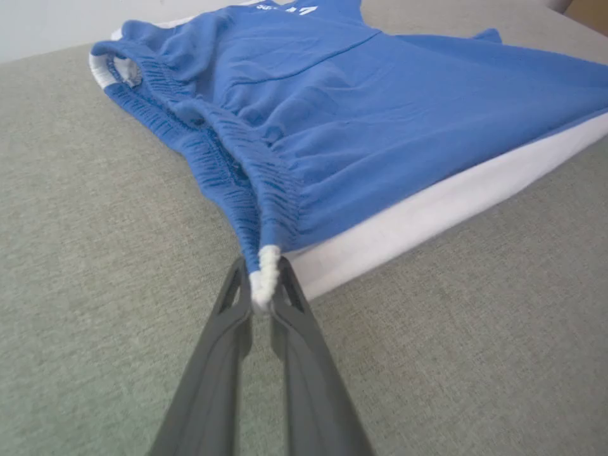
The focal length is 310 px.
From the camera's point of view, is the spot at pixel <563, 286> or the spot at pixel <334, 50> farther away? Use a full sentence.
Comparing the spot at pixel <563, 286> and the spot at pixel <334, 50>, the more distant object is the spot at pixel <334, 50>.

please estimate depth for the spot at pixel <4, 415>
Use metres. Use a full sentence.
From the lens, the spot at pixel <4, 415> is about 0.098 m away.

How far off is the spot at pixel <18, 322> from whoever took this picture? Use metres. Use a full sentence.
Looking through the camera, the spot at pixel <18, 322> is about 0.115 m away.

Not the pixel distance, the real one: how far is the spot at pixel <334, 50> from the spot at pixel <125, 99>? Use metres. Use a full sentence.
Measured point to point, the spot at pixel <334, 50> and the spot at pixel <125, 99> are 0.172 m apart.

